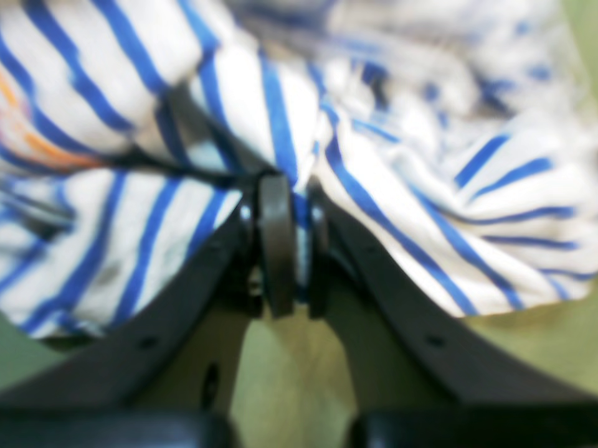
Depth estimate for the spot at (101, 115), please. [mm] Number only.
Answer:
112
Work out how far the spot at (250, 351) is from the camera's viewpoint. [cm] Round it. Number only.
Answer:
15
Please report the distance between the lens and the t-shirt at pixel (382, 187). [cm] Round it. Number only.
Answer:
13
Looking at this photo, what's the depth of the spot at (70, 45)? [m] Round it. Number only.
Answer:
0.11
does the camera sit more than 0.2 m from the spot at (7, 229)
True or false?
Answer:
False
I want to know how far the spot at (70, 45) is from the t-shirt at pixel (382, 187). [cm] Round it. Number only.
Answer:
12
